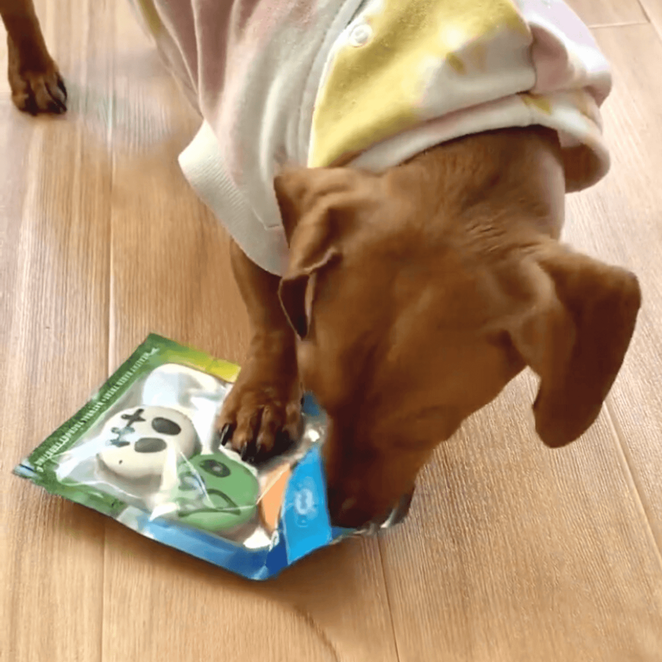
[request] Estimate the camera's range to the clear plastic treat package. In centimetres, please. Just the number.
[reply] 64.7
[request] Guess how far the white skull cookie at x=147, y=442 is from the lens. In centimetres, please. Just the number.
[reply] 65.0
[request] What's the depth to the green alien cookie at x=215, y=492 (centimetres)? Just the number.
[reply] 63.9
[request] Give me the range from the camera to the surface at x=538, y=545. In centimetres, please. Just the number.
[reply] 64.6
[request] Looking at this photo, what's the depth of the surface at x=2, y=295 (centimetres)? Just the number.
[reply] 71.4
